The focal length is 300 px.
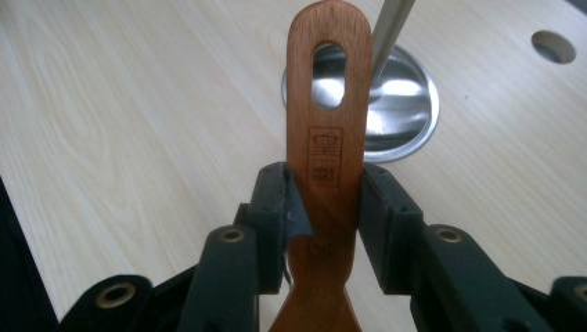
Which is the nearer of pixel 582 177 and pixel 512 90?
pixel 582 177

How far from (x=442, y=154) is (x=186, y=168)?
0.713ft

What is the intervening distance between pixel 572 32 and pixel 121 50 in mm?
494

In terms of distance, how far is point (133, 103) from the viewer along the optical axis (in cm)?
25.7

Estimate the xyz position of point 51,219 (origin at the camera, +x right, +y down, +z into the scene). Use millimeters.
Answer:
(-172, 38, 212)

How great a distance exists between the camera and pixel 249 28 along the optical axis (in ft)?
1.001

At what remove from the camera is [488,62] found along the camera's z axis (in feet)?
1.035

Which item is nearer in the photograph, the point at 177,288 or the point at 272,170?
the point at 177,288

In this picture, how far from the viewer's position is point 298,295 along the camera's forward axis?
98mm

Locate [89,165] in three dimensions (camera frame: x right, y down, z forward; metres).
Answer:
(-0.157, 0.000, 0.231)

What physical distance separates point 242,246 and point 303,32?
0.060 meters

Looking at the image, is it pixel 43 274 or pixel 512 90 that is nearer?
pixel 43 274

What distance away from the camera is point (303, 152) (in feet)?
0.299

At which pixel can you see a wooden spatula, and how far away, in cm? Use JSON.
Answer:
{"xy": [328, 139], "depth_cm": 9.0}

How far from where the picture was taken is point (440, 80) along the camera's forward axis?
0.299m

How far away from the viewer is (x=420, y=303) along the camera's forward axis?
71mm

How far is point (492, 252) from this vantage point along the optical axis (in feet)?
0.760
